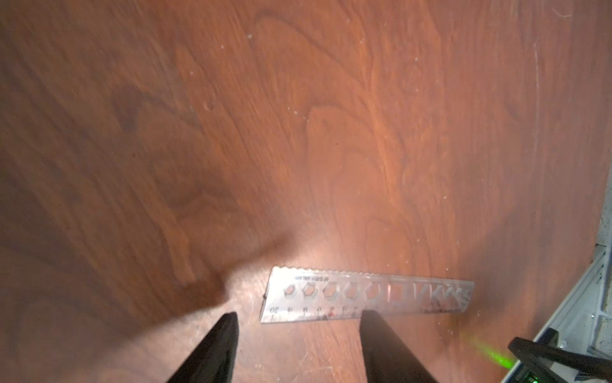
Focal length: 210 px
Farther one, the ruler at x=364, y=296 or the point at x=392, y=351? The ruler at x=364, y=296
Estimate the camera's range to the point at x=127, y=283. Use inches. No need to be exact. About 3 inches
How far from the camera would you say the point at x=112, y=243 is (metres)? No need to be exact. About 0.08 metres
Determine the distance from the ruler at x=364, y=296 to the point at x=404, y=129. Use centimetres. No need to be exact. About 11 centimetres
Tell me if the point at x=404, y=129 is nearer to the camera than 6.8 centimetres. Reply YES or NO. NO
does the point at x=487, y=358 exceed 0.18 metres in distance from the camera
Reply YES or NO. YES
